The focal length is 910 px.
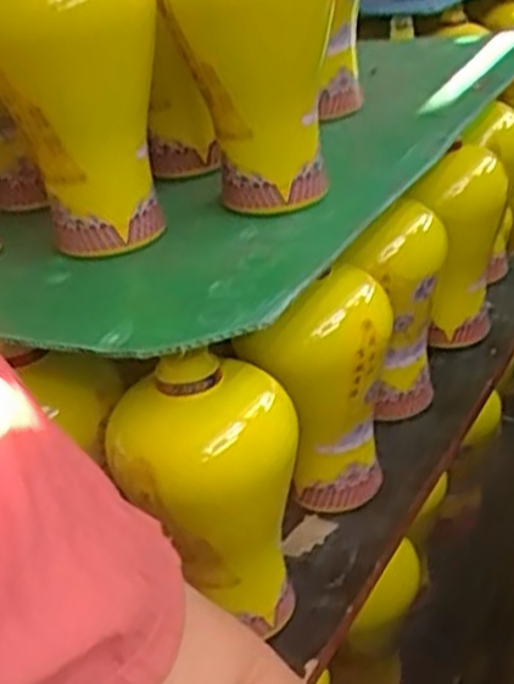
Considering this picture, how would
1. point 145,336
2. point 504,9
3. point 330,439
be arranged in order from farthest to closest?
1. point 504,9
2. point 330,439
3. point 145,336

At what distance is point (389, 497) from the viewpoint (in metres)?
0.65

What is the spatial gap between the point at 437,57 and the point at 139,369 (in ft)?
1.41

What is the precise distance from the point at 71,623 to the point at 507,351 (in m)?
0.64

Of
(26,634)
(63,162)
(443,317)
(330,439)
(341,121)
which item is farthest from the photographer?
(443,317)

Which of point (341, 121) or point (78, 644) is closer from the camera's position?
point (78, 644)

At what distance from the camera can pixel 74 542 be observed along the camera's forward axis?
25.8cm

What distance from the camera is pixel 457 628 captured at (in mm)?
940

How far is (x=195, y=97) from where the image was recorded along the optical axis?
612 mm

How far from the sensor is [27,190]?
626 mm

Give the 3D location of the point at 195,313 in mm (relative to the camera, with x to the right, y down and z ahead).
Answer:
(-32, -15, 468)

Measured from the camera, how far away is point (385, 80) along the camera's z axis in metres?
0.75

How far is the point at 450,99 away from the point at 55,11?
32.5cm

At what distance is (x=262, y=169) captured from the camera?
549mm

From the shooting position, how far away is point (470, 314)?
781 millimetres

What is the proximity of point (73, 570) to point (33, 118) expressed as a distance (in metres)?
0.32

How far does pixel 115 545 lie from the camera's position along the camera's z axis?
27.3 cm

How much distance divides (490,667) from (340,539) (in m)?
0.39

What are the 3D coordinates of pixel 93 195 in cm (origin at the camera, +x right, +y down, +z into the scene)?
(-9.4, -8.4, 52.7)

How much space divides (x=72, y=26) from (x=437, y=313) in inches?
16.76

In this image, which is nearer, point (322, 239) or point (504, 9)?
point (322, 239)

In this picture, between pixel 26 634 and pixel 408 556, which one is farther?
pixel 408 556

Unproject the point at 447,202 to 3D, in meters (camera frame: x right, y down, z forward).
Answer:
(0.153, -0.112, 0.738)
